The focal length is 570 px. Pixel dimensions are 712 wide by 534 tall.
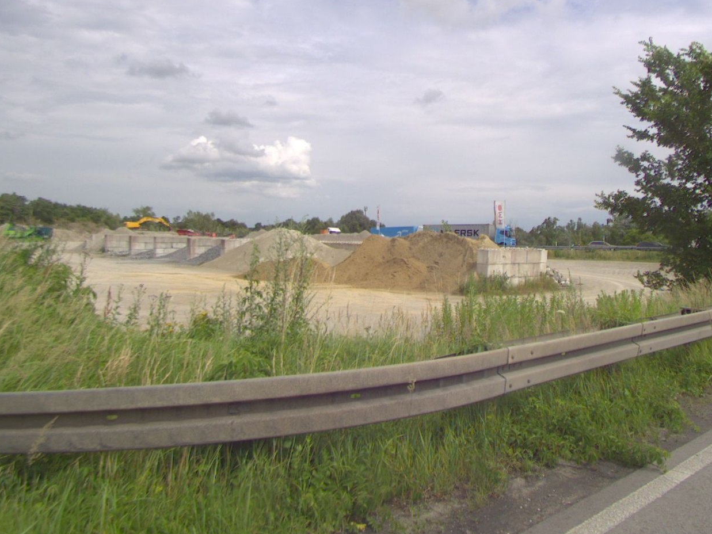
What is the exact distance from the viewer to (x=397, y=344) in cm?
1698

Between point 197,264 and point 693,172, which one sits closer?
point 693,172

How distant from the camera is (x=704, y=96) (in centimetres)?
1553

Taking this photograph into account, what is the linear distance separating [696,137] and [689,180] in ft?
6.95

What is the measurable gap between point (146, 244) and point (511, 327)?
6915 centimetres

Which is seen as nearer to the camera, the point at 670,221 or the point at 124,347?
the point at 124,347

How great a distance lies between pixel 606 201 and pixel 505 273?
14258 millimetres

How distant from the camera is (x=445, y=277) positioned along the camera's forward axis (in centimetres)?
3368

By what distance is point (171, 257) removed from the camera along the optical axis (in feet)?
206

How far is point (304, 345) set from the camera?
1721cm

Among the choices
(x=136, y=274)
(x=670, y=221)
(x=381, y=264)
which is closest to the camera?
(x=670, y=221)

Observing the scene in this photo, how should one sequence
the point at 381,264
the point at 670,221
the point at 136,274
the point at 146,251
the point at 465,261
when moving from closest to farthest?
the point at 670,221 → the point at 465,261 → the point at 381,264 → the point at 136,274 → the point at 146,251

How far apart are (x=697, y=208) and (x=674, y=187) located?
967mm

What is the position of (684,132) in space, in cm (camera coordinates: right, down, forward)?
(931, -366, 1557)

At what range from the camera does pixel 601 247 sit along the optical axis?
7783 cm

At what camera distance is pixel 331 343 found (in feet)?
57.1

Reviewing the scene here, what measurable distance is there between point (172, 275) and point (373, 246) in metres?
14.4

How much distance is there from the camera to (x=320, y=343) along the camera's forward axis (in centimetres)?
1755

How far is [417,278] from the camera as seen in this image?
114 feet

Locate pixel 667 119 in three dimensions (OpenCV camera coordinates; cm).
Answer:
(894, -407, 1580)

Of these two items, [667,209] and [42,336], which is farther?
[667,209]

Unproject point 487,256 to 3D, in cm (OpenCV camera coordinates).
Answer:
(757, -59, 3236)

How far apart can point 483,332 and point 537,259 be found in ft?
95.0
